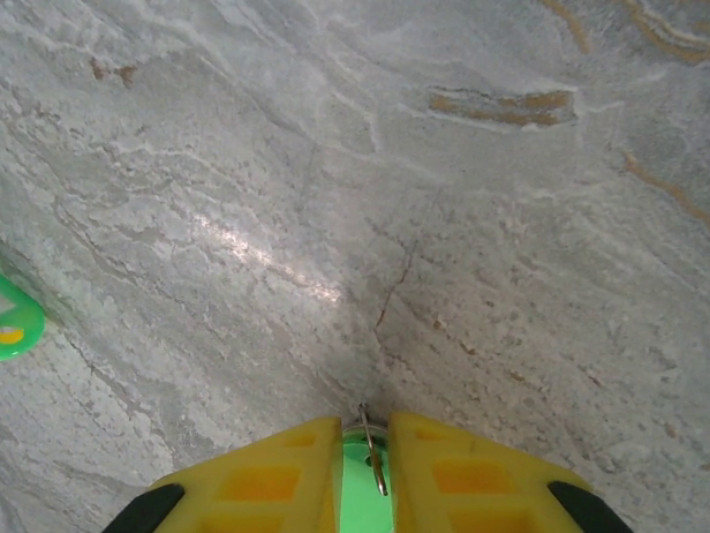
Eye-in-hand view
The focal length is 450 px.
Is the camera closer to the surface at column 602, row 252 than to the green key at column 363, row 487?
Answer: Yes.
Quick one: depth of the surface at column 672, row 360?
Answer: About 8.0 cm.
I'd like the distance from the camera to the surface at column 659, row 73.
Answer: About 6.9 cm.
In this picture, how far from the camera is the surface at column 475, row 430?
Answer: About 9.4 cm.
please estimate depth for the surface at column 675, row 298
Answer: About 7.7 cm.
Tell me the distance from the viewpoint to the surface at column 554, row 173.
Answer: About 7.7 cm.
